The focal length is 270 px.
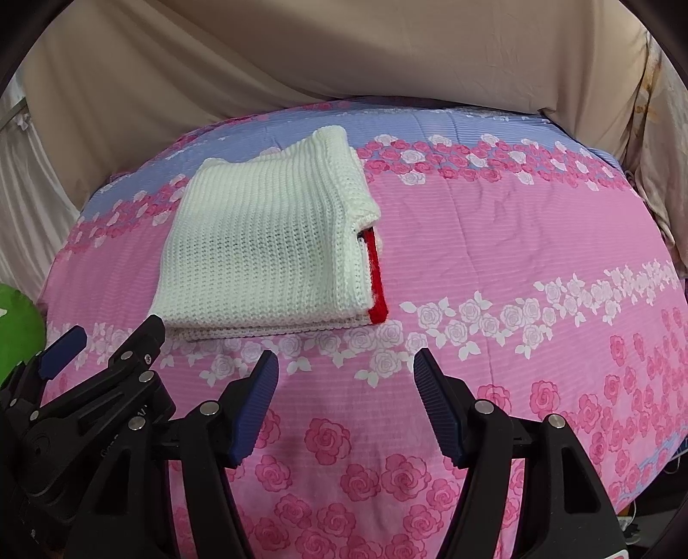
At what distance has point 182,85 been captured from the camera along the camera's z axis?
15.72 inches

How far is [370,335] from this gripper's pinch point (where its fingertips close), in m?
0.104

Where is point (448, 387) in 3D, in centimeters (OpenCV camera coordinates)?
(4.0, 3.8, 8.9)

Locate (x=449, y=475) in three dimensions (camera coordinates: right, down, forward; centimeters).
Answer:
(8.8, 15.5, 16.2)

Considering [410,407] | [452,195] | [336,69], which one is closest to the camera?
[410,407]

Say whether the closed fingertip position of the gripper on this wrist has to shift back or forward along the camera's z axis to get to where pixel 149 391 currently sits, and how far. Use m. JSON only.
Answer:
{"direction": "back", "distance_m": 0.042}

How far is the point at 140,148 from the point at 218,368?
673mm

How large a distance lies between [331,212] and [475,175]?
23.1 centimetres

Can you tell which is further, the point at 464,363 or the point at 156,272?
the point at 156,272

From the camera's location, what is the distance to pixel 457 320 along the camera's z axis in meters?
0.226

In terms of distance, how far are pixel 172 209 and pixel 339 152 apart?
0.954ft

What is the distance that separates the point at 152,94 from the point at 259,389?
72.0cm

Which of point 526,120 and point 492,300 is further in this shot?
point 526,120

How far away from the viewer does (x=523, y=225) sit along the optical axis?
0.876ft

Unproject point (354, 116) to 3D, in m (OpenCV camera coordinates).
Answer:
(0.025, -0.315, 0.428)

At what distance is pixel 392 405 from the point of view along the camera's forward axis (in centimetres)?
19.8

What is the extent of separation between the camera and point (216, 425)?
71mm

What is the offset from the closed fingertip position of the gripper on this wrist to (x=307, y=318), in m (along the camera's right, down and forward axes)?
(-0.027, -0.010, 0.077)

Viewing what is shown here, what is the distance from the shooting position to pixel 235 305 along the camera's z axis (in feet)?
0.680

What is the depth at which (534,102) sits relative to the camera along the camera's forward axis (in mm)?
373

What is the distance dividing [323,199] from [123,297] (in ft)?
1.045

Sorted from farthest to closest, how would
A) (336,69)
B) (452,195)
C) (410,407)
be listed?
(336,69)
(452,195)
(410,407)

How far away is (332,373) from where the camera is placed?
0.217 m

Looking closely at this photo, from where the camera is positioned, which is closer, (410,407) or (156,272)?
(410,407)

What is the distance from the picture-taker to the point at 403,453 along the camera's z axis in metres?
0.178

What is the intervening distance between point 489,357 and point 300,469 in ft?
0.616

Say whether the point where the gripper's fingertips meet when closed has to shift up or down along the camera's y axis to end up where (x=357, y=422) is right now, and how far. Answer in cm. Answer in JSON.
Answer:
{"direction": "down", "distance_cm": 7.5}
